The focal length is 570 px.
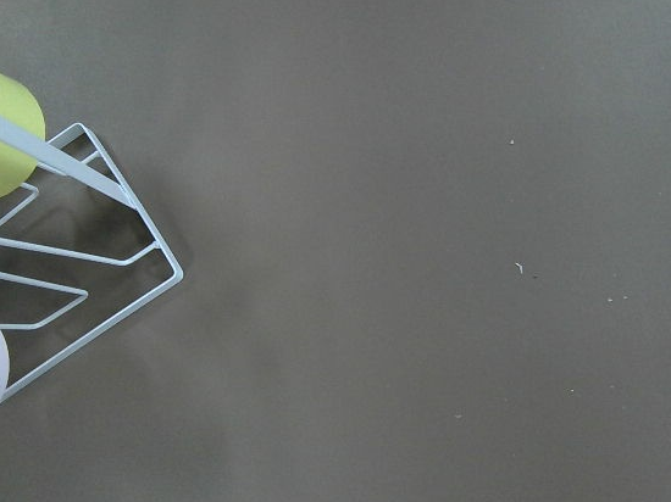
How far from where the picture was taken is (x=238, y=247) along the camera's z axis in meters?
0.392

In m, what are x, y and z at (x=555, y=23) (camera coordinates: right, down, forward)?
(0.156, -0.161, 0.399)

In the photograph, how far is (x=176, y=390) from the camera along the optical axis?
0.381 metres

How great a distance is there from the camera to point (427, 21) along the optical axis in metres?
0.406

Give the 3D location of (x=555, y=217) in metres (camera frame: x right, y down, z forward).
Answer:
(0.148, -0.023, 0.379)

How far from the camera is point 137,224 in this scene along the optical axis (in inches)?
15.68

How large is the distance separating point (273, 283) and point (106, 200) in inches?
5.22

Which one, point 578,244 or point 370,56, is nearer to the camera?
point 578,244

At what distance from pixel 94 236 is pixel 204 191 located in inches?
3.24

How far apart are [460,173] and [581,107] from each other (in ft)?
0.313

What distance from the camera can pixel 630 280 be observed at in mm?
369

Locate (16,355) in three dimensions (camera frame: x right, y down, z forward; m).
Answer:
(-0.218, 0.071, 0.393)

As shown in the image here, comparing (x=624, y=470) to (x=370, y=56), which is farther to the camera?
(x=370, y=56)

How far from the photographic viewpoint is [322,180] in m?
0.395

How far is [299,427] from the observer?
14.63 inches

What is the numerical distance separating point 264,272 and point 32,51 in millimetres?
242

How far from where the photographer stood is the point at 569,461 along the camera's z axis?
0.356 metres

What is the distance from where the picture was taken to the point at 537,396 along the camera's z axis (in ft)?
1.191

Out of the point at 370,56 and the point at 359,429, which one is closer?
the point at 359,429

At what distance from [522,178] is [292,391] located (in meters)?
0.212

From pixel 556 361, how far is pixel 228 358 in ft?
0.709
